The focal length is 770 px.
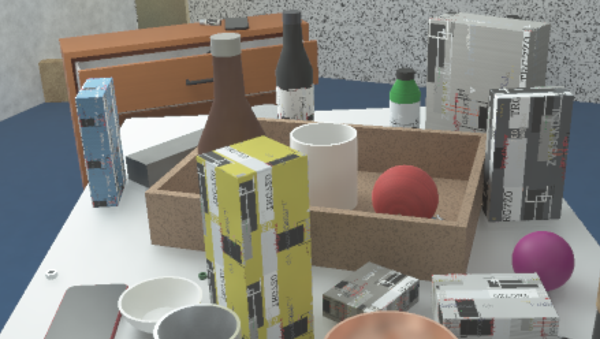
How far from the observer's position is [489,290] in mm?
800

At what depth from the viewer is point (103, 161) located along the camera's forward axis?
1.084m

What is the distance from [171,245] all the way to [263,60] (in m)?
1.198

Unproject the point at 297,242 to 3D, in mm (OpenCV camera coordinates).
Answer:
(-3, 69, 725)

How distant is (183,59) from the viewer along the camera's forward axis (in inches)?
80.42

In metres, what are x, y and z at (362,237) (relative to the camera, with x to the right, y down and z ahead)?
(0.073, 0.079, 0.901)

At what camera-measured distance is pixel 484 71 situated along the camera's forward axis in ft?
3.700

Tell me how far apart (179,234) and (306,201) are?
1.028ft

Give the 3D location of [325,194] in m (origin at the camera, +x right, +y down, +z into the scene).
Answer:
(0.035, 0.034, 1.039)

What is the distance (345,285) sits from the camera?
84.1cm

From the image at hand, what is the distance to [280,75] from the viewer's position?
1.219 meters

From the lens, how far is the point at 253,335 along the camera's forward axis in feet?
2.378

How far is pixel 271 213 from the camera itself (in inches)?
27.33

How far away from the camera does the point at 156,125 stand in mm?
1432
